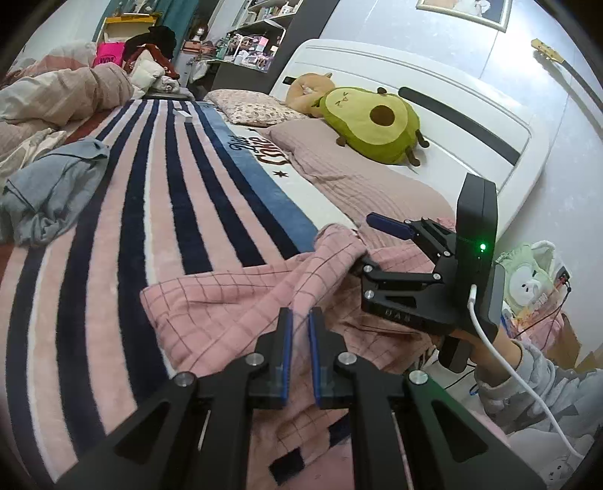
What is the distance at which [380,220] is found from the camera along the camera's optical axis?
0.826 feet

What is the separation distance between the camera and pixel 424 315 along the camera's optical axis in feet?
0.488

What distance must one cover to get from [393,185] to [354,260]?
0.369 meters

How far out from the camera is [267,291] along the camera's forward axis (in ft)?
0.656

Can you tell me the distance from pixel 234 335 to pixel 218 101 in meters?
1.221

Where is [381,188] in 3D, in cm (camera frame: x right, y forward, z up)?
(17.4, 45.5, 13.9)

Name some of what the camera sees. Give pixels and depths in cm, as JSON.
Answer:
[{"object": "avocado plush", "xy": [371, 123], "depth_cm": 63.9}, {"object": "white headboard", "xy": [433, 112], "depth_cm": 62.7}, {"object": "bed", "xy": [112, 241], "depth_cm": 20.2}]

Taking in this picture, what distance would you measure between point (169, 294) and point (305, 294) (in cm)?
10.6

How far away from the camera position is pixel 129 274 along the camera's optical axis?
0.185m

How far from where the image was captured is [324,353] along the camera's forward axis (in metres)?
0.089

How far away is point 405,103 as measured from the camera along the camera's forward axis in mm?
621

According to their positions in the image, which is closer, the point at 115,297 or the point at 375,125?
the point at 115,297

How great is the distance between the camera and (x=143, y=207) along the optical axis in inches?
10.40

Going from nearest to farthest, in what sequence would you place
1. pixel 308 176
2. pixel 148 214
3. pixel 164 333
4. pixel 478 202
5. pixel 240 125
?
1. pixel 478 202
2. pixel 164 333
3. pixel 148 214
4. pixel 308 176
5. pixel 240 125

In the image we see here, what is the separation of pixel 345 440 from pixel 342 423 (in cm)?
1.8

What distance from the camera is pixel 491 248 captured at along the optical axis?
106mm

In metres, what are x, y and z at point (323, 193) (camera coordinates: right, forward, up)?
(0.054, 0.515, 0.138)

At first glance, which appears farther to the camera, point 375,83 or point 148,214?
point 375,83
